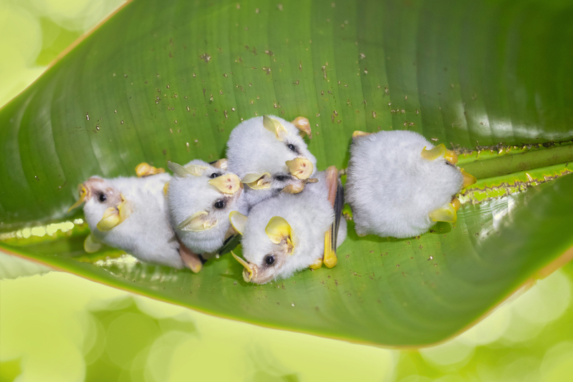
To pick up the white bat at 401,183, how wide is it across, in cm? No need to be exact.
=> Approx. 3cm.
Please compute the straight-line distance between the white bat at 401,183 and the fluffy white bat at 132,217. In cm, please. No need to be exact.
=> Approx. 9cm.
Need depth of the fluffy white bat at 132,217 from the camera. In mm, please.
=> Approx. 137mm.
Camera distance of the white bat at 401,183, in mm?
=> Approx. 123mm.
